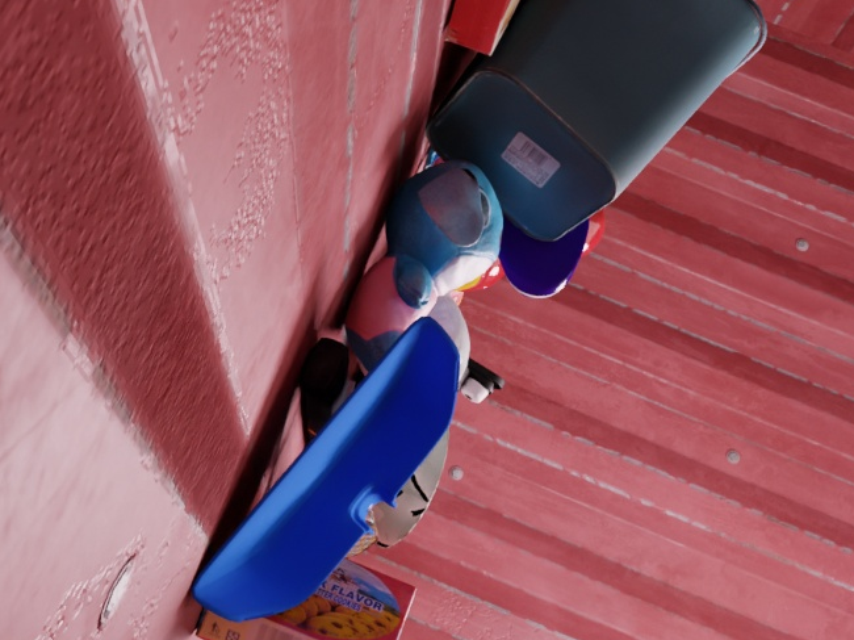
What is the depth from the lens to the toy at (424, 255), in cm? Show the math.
Opposite edges: (344, 324), (495, 192)
Physical size parallel to the image plane ≈ 16.8 cm
Apparent size = √((495 - 344)² + (324 - 192)²) = 201 px
Focal length ≈ 1210 px
Depth = focal length × physical size / apparent size = 1210 × 16.8 / 201 = 101.1 cm
